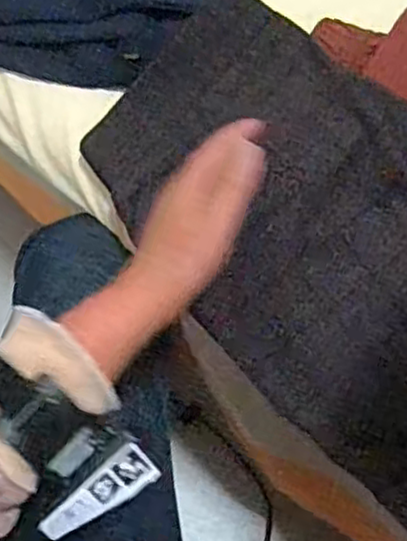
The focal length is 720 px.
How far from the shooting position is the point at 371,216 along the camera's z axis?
47.3cm

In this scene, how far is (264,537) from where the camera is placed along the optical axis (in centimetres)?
85.1

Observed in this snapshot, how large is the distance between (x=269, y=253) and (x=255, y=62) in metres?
0.134

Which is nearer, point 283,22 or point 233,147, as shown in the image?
point 233,147

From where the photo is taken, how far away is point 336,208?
47.6 cm

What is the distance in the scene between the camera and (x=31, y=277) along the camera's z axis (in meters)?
0.546

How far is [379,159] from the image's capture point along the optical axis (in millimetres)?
474

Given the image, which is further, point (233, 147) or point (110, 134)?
point (110, 134)

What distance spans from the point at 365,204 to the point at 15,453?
271 millimetres

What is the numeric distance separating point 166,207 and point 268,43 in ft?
0.560

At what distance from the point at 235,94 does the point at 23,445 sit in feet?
0.903

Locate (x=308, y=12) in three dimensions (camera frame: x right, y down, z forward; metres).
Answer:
(0.076, -0.189, 0.520)

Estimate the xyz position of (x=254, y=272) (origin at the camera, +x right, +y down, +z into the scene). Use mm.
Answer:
(33, 1, 475)

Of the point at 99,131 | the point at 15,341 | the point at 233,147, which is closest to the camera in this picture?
the point at 15,341

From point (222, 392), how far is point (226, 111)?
0.760 feet

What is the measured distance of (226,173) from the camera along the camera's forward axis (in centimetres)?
39.3

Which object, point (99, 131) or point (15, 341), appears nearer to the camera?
point (15, 341)

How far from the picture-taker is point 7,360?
1.152 ft

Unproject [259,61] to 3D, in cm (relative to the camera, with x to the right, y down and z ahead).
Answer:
(3.9, -14.6, 49.5)

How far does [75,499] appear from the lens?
358mm

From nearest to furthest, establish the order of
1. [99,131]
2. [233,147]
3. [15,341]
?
[15,341] → [233,147] → [99,131]

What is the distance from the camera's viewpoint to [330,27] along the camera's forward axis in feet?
1.680

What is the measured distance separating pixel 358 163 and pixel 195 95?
0.396 ft
